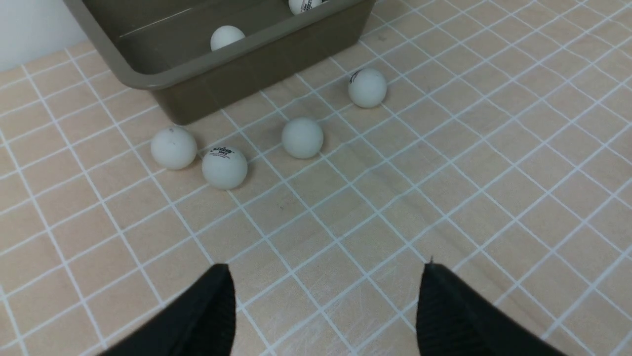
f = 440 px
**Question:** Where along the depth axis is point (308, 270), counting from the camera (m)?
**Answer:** From the viewpoint of this photo, point (308, 270) is 0.373 m away.

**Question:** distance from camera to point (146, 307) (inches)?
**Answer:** The camera is separated from point (146, 307) by 13.9 in.

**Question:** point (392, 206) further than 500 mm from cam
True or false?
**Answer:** False.

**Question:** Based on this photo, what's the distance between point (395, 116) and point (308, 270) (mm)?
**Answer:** Point (308, 270) lies at a distance from point (395, 116) of about 199 mm.

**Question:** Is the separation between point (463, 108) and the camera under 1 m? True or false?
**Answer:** True.

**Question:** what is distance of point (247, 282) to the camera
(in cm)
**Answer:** Point (247, 282) appears at a camera distance of 36.5 cm.

